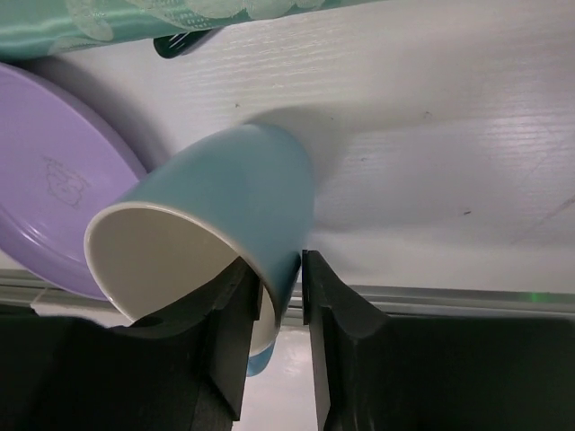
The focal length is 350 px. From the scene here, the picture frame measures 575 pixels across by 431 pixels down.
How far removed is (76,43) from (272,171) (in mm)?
137

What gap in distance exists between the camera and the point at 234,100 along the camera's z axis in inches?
7.65

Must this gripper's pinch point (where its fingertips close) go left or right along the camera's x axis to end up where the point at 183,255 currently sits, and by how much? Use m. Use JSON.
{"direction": "left", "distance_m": 0.048}

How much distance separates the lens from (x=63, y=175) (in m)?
0.263

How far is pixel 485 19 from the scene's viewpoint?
144 millimetres

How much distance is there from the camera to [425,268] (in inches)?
8.80

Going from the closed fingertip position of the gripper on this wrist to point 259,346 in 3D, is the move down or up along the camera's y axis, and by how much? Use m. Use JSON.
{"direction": "down", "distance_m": 0.034}

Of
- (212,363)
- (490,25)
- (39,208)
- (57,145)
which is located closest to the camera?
(212,363)

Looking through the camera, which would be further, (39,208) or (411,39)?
(39,208)

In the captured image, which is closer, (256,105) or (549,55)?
(549,55)

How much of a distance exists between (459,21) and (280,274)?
0.128m

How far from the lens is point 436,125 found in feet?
0.567

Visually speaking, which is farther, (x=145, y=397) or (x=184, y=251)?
(x=184, y=251)

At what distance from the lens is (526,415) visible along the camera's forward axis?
2.8 cm

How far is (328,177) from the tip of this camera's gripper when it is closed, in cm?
7.3

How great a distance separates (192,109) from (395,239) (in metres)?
0.144

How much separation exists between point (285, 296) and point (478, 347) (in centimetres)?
10.0

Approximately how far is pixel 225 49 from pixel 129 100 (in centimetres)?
7.4

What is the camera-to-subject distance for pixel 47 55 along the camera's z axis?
0.201 meters

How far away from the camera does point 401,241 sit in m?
0.218

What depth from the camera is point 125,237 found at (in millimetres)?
146

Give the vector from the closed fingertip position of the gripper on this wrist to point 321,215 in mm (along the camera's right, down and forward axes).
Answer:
(22, -18, 74)

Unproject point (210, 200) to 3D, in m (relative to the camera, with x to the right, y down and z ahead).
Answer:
(-0.028, -0.004, 0.115)

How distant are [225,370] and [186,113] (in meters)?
0.162

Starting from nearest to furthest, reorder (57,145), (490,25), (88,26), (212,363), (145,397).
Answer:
(145,397)
(212,363)
(490,25)
(88,26)
(57,145)

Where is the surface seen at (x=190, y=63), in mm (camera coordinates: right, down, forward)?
(-56, -81, 189)

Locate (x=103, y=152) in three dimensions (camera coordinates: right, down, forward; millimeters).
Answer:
(-129, -41, 236)
